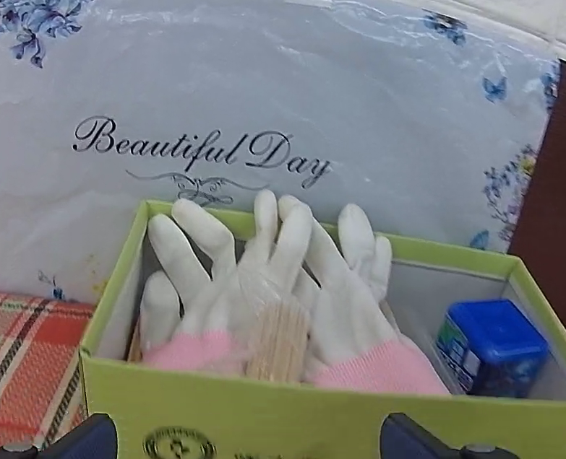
[request] What is the distance between the camera and the floral board located at (220, 120)? I need it in m.
[reply] 0.343 m
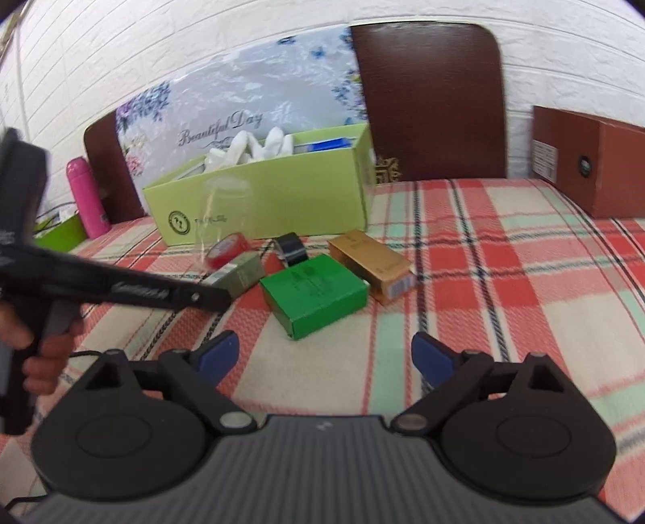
[request] What is the distance between the camera and the green box located at (315, 292)? I need it in m.
[reply] 0.207 m
